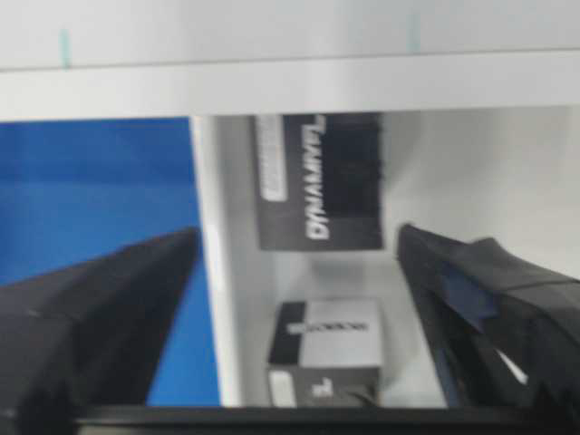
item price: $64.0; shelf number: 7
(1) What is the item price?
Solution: The item price is $64.0.
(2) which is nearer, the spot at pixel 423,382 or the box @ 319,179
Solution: From the camera's viewpoint, the closer of the spot at pixel 423,382 and the box @ 319,179 is the box @ 319,179.
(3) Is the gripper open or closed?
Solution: It's open.
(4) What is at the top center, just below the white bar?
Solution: It is a dark box-like item with white lettering on it.
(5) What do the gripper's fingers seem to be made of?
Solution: They look like they are made of black plastic or rubber.
